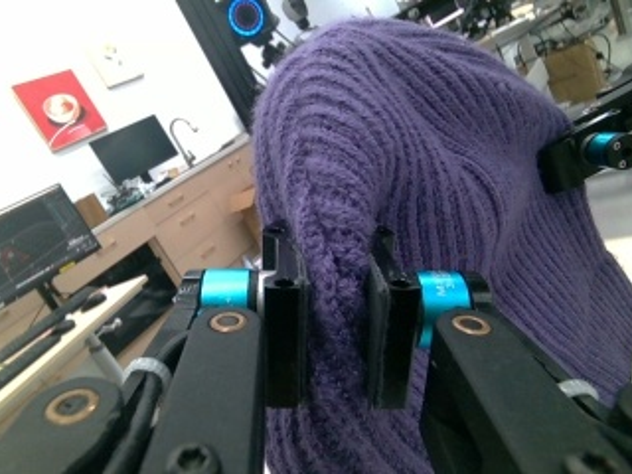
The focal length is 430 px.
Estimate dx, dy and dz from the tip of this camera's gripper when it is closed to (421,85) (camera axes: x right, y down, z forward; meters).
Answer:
(0.031, -0.052, 0.016)

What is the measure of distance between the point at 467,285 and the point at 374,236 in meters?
0.02

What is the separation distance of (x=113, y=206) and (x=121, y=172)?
458mm

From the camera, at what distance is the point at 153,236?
273.0 centimetres

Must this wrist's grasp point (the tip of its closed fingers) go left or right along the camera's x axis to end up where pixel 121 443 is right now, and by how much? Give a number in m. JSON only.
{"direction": "left", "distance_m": 0.026}

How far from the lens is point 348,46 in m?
0.11

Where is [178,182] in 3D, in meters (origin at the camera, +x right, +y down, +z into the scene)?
(-0.980, -0.386, 2.988)

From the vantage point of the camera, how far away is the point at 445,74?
0.441 ft

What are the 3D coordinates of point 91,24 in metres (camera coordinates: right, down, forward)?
(-1.773, -1.681, 3.240)

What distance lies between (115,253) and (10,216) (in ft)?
3.08

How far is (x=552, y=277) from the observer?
187 millimetres

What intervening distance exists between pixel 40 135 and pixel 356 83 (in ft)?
11.26

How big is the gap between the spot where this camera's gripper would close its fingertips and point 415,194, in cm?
3.2

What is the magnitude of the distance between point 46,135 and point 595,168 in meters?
3.45

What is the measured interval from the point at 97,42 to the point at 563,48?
3.38 m

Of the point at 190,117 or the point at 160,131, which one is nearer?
the point at 160,131

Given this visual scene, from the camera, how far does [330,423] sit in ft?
0.29

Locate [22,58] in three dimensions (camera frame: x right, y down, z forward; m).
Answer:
(-2.071, -1.264, 2.852)

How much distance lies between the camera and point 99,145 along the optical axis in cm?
298.1

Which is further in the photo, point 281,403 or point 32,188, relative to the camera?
point 32,188

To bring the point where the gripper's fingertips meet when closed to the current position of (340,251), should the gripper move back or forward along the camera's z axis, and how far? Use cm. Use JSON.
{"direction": "back", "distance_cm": 2.2}

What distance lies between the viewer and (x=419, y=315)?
84mm

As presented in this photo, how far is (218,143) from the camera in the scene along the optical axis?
3860mm

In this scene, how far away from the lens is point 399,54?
123 mm

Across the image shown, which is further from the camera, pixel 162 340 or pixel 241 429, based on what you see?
pixel 162 340

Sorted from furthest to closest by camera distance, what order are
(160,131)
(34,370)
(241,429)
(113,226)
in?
1. (160,131)
2. (113,226)
3. (34,370)
4. (241,429)

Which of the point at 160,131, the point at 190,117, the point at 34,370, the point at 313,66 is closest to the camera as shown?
the point at 313,66
